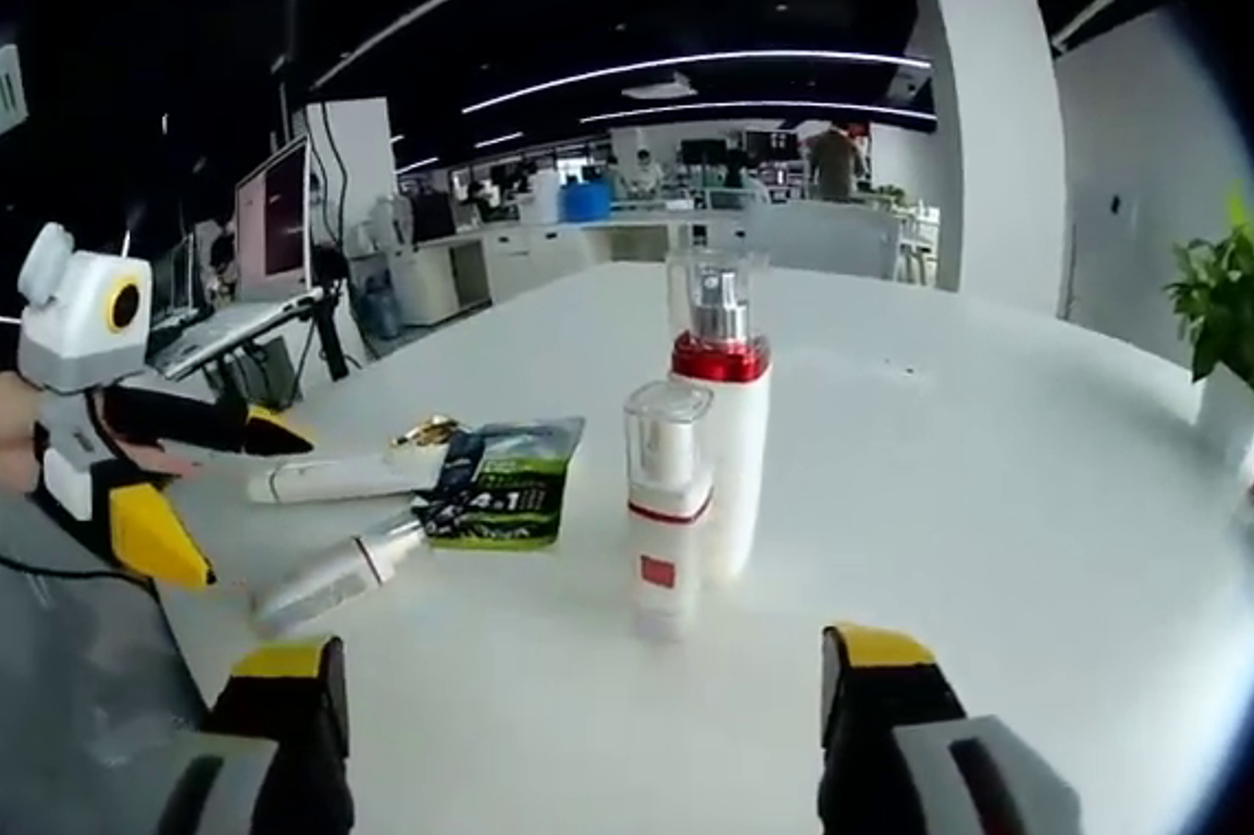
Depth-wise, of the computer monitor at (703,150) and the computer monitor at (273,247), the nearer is the computer monitor at (273,247).
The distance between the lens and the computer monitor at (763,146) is 3.938m.
